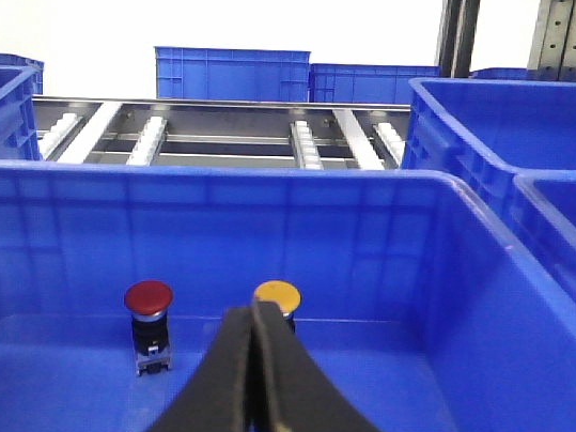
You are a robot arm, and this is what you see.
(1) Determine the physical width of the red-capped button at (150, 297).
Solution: 39 millimeters
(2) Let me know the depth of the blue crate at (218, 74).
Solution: 1474 millimeters
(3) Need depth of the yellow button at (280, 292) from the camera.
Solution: 434 millimeters
